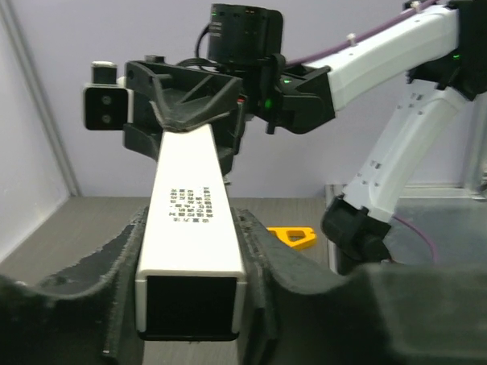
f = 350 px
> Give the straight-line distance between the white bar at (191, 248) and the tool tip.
The white bar at (191, 248) is 2.0 inches away.
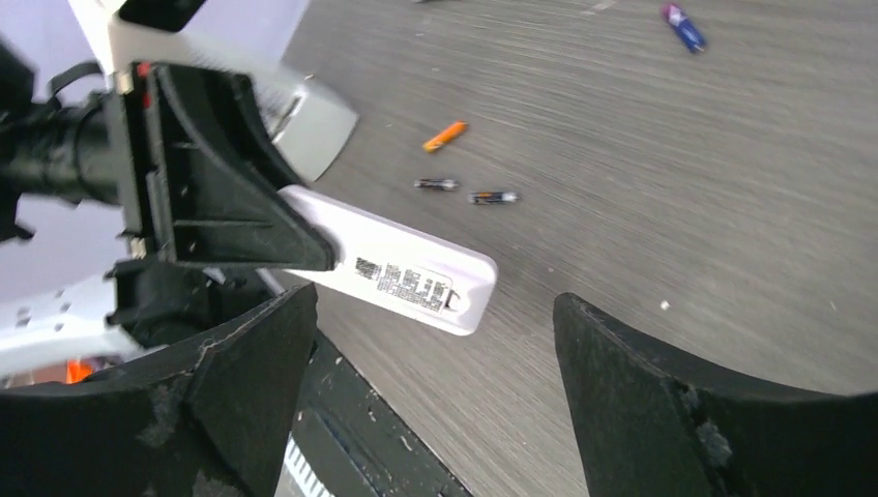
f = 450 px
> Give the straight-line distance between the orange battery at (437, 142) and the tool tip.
The orange battery at (437, 142) is 11.2 inches away.
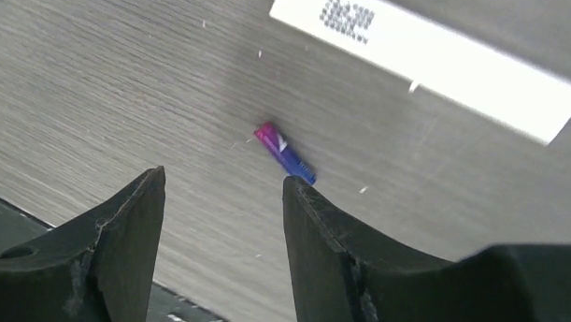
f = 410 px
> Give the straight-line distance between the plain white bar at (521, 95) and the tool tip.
The plain white bar at (521, 95) is 6.1 inches away.
